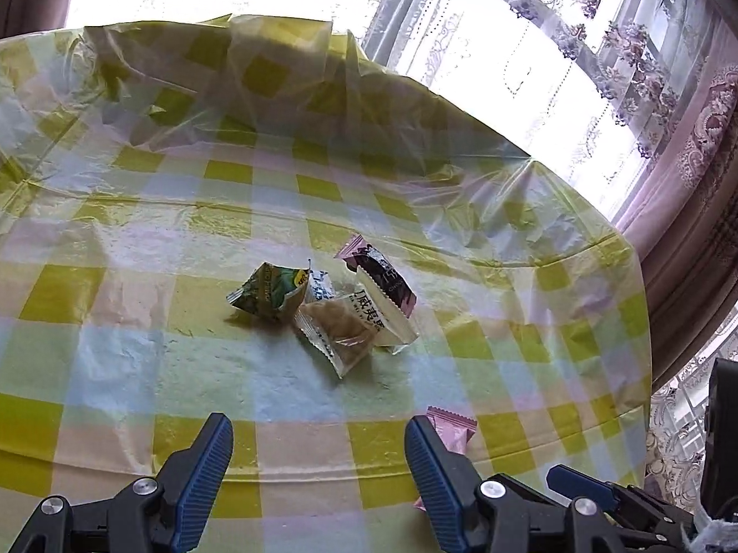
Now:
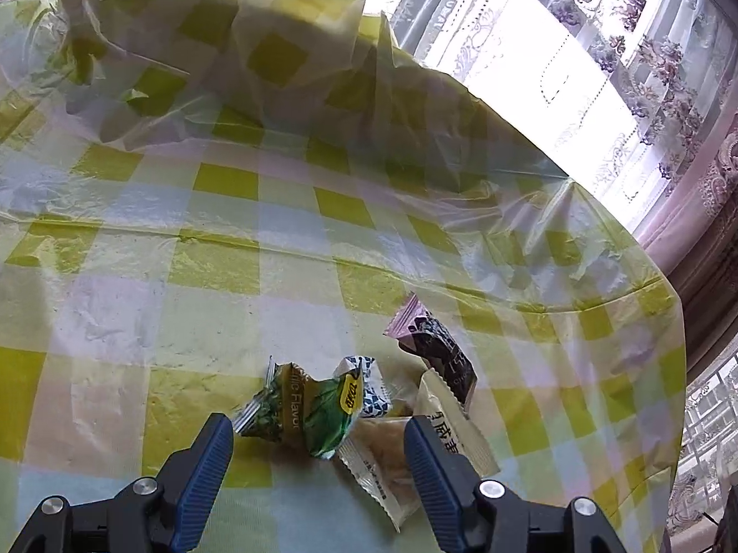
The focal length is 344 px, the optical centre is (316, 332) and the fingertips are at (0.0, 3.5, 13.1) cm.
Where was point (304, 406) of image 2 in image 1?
[271, 284]
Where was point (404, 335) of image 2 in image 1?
[348, 257]
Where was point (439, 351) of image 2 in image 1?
[377, 269]
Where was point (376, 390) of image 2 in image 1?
[325, 287]
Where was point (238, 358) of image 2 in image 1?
[234, 272]
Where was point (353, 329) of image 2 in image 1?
[315, 258]
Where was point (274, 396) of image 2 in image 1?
[253, 280]
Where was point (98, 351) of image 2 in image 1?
[141, 266]
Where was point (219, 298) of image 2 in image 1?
[222, 240]
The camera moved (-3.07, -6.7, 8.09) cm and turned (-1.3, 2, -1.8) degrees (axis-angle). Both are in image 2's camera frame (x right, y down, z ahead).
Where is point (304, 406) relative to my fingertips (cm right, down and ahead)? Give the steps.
Same point in image 1: (271, 284)
Lens distortion: small
With the camera's turn undone = (271, 284) rotated by (1.3, -2, 1.8) degrees = (260, 274)
Parallax in y = 274 - 406 = -132 px
Pixels from centre = 274 - 332 = -58 px
Depth = (focal length · move down - pixels from centre · move ahead) / parallax = (344 · (-6.7) - (-58) · 8.09) / (-132) = (-2304.8 - (-469.22)) / (-132) = -1835.58 / (-132) = 13.9 cm
Right of the camera = (x - centre x) · depth / focal length = (304 - 316) · 13.9 / 344 = -0.5 cm
Down from the camera = (y - centre y) · depth / focal length = (406 - 332) · 13.9 / 344 = 3.0 cm
Offset = (right, down, depth) - fingertips = (-0.5, 3.0, 13.9) - (0.0, 3.5, 13.1) = (-0.5, -0.5, 0.8) cm
Between the fingers? maybe
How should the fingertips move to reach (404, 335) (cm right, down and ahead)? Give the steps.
Same point in image 1: (348, 257)
Lens distortion: small
With the camera's turn undone = (348, 257) rotated by (1.3, -2, 1.8) degrees = (339, 250)
Parallax in y = 250 - 335 = -85 px
Pixels from centre = 250 - 332 = -82 px
Depth = (focal length · move down - pixels from centre · move ahead) / parallax = (344 · (-6.7) - (-82) · 8.09) / (-85) = (-2304.8 - (-663.38)) / (-85) = -1641.42 / (-85) = 19.3 cm
Right of the camera = (x - centre x) · depth / focal length = (404 - 316) · 19.3 / 344 = 4.9 cm
Down from the camera = (y - centre y) · depth / focal length = (335 - 332) · 19.3 / 344 = 0.2 cm
Offset = (right, down, depth) - fingertips = (4.9, 0.2, 19.3) - (0.0, 3.5, 13.1) = (4.9, -3.3, 6.2) cm
Between the fingers? no
